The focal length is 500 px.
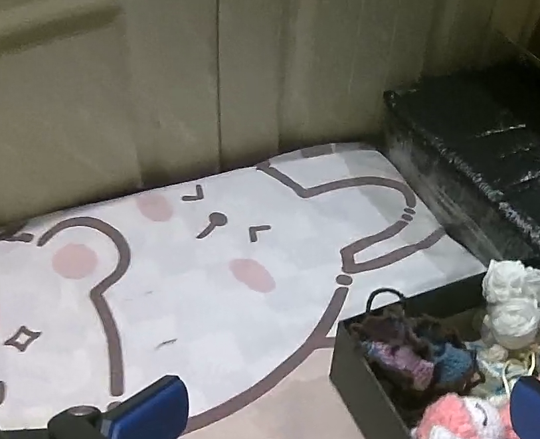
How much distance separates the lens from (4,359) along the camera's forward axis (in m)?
0.377

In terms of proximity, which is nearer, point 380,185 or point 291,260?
point 291,260

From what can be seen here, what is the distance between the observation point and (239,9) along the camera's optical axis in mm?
447

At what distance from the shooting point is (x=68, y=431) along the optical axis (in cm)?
8.6

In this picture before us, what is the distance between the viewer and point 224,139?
54.6 centimetres

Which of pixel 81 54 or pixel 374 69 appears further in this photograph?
pixel 374 69

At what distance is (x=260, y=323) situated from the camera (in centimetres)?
41.0

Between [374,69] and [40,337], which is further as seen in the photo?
[374,69]

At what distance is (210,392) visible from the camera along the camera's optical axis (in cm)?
36.1

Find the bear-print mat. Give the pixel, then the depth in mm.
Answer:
(98, 286), 437 mm

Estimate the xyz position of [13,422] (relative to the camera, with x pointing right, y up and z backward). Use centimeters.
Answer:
(-21.2, -15.3, -33.5)

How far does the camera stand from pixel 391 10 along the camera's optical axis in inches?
19.92

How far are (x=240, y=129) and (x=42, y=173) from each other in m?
0.222

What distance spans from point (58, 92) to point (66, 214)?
133 mm

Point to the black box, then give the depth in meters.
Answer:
(384, 399), 0.283 meters

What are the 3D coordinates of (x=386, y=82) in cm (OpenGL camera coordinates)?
(13.7, 16.9, -57.4)

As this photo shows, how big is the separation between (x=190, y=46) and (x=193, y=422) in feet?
1.103

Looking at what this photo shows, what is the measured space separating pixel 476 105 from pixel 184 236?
0.355m

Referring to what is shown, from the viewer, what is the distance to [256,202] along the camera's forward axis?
518 millimetres
